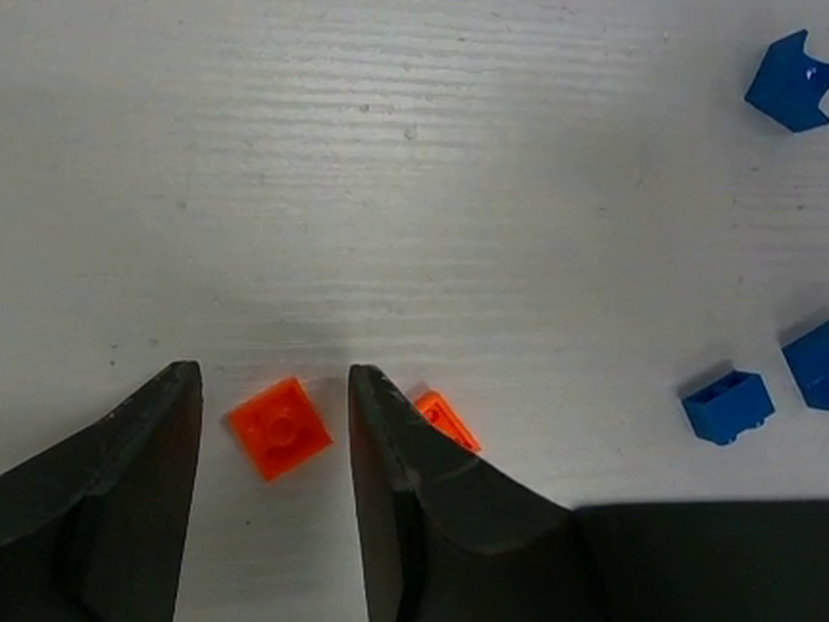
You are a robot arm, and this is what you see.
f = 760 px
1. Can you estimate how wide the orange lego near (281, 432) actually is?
Around 16 mm across.
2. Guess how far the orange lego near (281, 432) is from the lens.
I'd say 155 mm.
